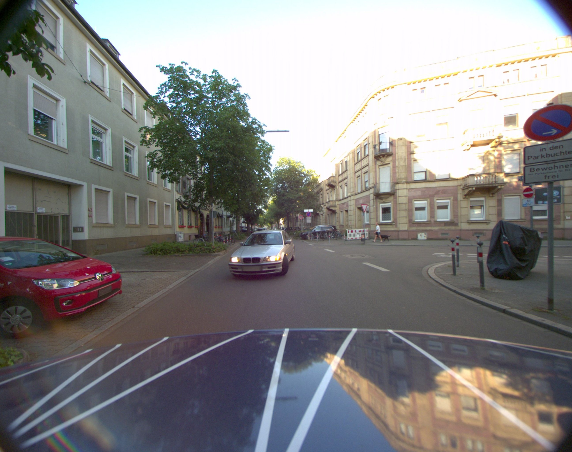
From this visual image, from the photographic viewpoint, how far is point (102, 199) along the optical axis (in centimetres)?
1165

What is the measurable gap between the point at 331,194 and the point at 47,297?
32581 mm

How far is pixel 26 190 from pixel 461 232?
26.5 m

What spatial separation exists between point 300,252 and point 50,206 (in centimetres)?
1254

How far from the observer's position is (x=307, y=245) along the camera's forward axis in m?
17.9

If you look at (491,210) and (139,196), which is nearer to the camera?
(139,196)

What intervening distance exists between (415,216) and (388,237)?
307cm

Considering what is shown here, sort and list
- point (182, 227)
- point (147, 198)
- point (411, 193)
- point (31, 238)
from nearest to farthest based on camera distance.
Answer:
point (31, 238) → point (147, 198) → point (411, 193) → point (182, 227)

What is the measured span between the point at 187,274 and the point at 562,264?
1416 centimetres

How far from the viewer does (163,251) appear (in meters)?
11.2

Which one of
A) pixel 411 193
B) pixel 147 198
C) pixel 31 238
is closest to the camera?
pixel 31 238

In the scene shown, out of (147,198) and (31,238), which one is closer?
(31,238)

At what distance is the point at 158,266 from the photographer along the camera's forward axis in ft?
29.6

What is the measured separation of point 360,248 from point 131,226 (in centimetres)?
1620

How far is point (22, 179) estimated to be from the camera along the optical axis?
26.8ft

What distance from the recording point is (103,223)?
1170 cm

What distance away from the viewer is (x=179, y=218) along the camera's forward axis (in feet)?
71.8

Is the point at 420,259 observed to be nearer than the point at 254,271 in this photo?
No

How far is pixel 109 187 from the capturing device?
12.0 meters

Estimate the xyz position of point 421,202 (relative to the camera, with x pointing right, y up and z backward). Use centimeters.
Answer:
(1169, 227, -1753)

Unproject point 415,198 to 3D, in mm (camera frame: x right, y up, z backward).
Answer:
(11192, 2629, -17512)

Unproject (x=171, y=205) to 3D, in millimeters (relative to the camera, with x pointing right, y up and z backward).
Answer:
(-11325, 2186, -19614)

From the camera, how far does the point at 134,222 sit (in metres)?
14.3
